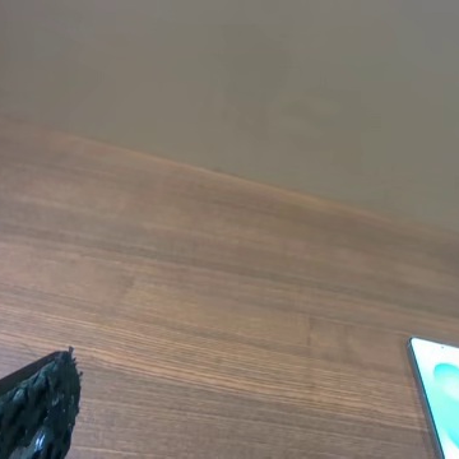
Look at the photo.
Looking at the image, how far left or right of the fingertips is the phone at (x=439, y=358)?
Estimate: 5.8 inches right.
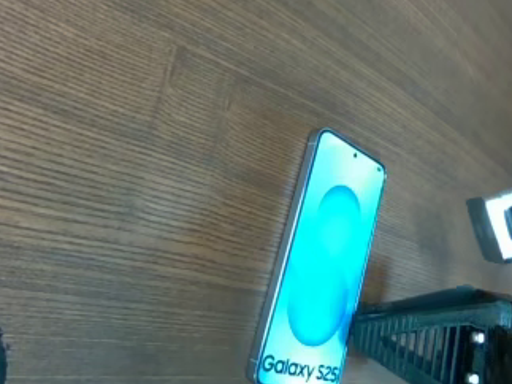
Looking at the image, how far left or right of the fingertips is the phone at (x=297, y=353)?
Estimate: 0.9 inches right.
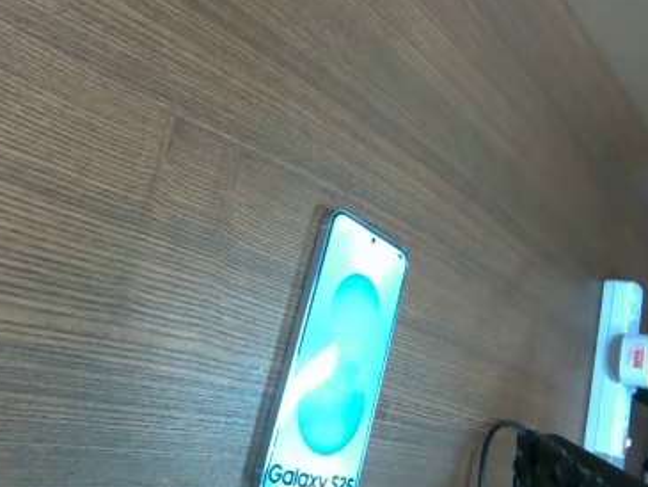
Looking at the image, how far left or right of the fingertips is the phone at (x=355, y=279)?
Estimate: 2.1 inches right.
